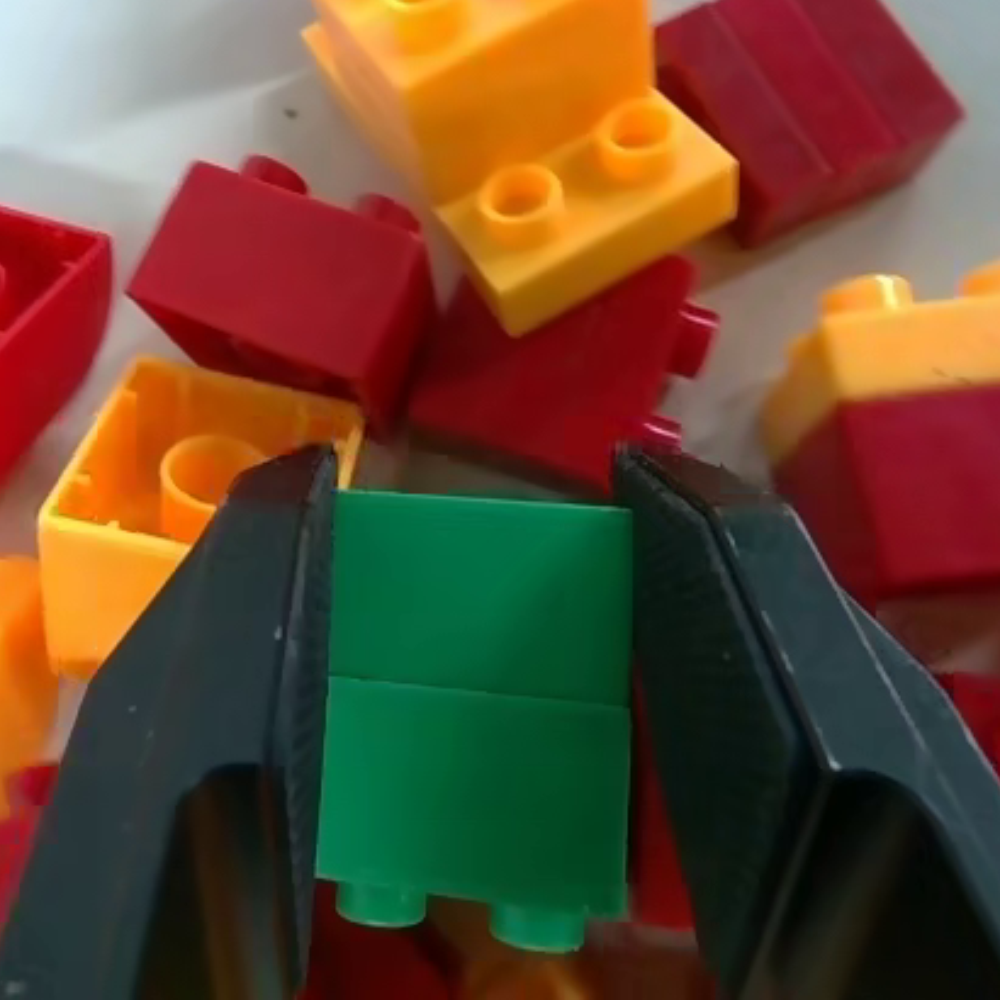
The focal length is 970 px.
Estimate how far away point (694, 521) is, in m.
0.076
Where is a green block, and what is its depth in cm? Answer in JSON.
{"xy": [475, 733], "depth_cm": 8.9}
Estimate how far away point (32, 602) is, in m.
0.118
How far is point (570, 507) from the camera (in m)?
0.092
